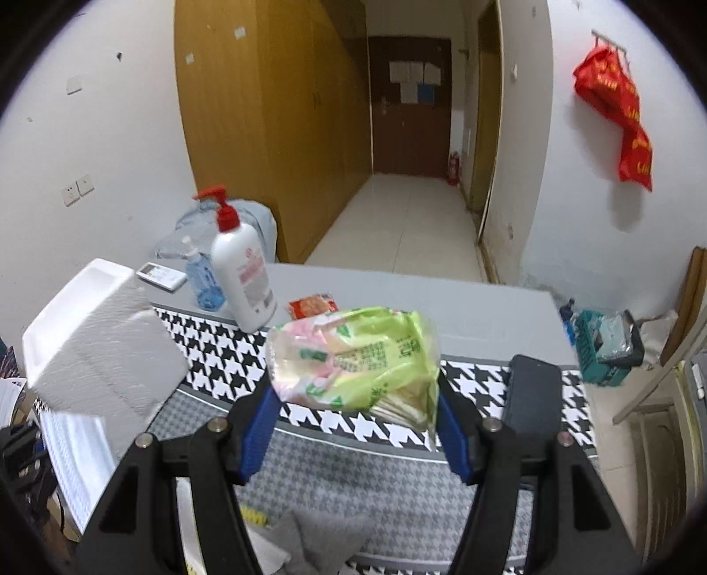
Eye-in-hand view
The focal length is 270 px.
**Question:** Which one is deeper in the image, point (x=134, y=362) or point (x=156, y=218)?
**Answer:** Seen from the camera, of point (x=156, y=218) and point (x=134, y=362) the further one is point (x=156, y=218).

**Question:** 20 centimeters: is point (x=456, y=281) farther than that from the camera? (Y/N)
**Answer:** Y.

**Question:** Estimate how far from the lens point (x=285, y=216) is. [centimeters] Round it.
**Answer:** Seen from the camera, point (x=285, y=216) lies at a depth of 148 centimeters.

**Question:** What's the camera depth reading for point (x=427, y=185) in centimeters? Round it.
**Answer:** Point (x=427, y=185) appears at a camera distance of 308 centimeters.

